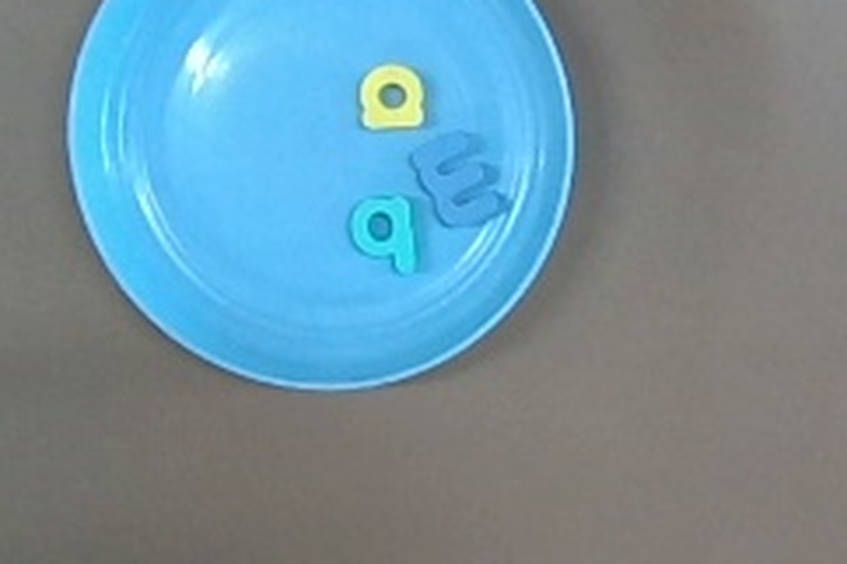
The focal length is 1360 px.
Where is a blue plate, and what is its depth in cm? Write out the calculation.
Location: (239, 218)
Opposite edges: (68, 136), (575, 136)
Size in pixels = 575 - 68 = 507 px
Actual size ≈ 19.8 cm
Distance from the camera = focal length · actual size / size in pixels = 1360 · 19.8 / 507 = 53.1 cm
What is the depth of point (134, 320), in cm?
56.3
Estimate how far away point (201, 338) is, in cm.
54.6
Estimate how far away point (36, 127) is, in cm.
55.0
